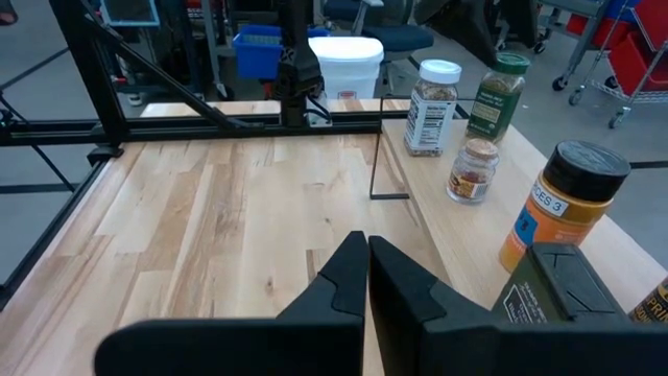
Would the green-lidded jar at pixel (502, 84) take up more of the picture if it were relocated to the black lid at pixel (588, 170)'s position?
yes

With equal real widths, which would appear wider in the image: the green-lidded jar at pixel (502, 84) or the black lid at pixel (588, 170)?
the black lid

